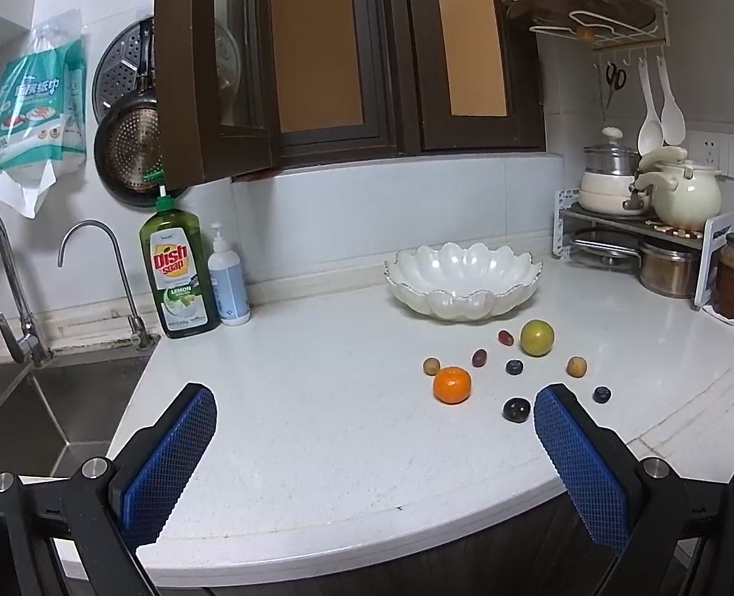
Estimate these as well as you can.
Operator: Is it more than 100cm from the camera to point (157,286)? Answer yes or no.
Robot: no
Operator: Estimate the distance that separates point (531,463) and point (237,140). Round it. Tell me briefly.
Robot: The Euclidean distance from point (531,463) to point (237,140) measures 56cm.
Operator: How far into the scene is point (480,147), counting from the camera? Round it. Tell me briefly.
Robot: The camera sees point (480,147) at a depth of 84cm.
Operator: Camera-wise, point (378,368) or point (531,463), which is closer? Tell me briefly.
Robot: Of point (378,368) and point (531,463), the shallower in depth is point (531,463).
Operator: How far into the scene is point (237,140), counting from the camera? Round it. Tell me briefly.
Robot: The depth of point (237,140) is 51cm.
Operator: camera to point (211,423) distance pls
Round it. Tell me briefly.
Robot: The camera sees point (211,423) at a depth of 11cm.
